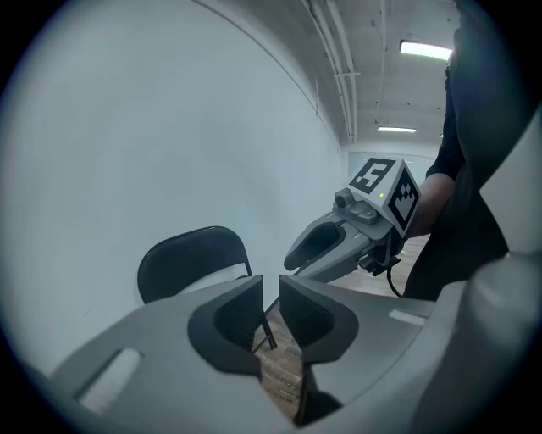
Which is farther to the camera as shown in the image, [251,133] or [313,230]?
[251,133]

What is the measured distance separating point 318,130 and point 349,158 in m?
3.574

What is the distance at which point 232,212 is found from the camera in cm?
59.4

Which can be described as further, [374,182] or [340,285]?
[340,285]

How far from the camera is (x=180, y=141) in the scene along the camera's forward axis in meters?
0.357

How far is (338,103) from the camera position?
7.783 feet

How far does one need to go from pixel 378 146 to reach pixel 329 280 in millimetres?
5579

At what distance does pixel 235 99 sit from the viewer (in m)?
0.484

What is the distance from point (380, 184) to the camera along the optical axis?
0.370 feet

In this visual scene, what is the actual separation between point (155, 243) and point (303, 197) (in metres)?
1.254

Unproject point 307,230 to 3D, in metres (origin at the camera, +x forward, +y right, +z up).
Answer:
(0.199, 0.061, -0.028)

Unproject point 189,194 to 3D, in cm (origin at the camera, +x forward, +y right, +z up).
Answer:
(42.2, -29.4, 7.0)

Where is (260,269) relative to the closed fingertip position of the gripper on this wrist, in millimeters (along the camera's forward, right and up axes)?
(721, -70, -327)

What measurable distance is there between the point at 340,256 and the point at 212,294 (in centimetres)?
12.2

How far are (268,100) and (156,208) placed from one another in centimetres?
86.3

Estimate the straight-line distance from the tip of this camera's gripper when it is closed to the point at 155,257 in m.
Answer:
0.441

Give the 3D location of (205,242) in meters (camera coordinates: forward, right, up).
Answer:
(0.472, -0.255, -0.113)

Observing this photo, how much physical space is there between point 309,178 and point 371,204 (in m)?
1.380

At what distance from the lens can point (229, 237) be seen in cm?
56.1

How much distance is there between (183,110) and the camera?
0.329 meters

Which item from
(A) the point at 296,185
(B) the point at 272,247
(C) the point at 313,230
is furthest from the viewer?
(A) the point at 296,185

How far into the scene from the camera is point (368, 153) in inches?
144.89

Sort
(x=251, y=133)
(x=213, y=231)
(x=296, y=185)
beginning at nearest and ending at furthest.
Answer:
(x=213, y=231) < (x=251, y=133) < (x=296, y=185)

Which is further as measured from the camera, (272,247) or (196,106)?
(272,247)

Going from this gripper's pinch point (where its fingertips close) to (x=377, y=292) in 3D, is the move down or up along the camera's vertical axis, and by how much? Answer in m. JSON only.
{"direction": "down", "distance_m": 0.811}

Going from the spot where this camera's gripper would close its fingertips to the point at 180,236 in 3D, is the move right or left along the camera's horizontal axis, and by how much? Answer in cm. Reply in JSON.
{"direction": "left", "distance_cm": 32.9}

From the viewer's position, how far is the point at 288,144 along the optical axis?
0.935m
